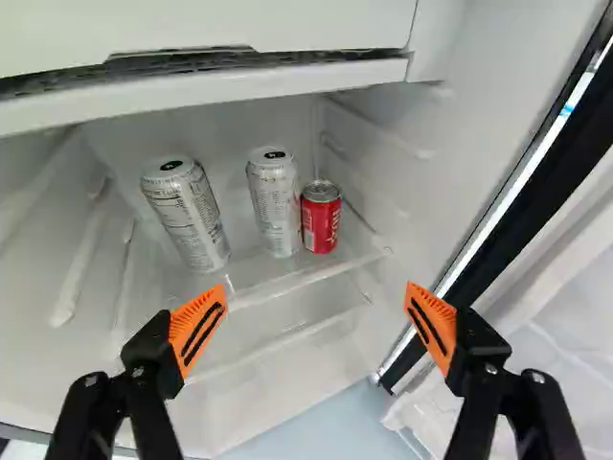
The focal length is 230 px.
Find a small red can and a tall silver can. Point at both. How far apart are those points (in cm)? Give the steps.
Small red can: pixel (320, 200), depth ~ 30.0 cm
Tall silver can: pixel (175, 186), depth ~ 23.8 cm
Gap in the image plane ~ 15.3 cm
Depth gap = 30.0 - 23.8 = 6.2 cm
Straight-line distance = sqrt(gap in the image plane**2 + depth gap**2) = sqrt(15.3**2 + 6.2**2) = 16.5 cm
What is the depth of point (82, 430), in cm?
7.9
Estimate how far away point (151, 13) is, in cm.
11.3
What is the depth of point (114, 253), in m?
0.32
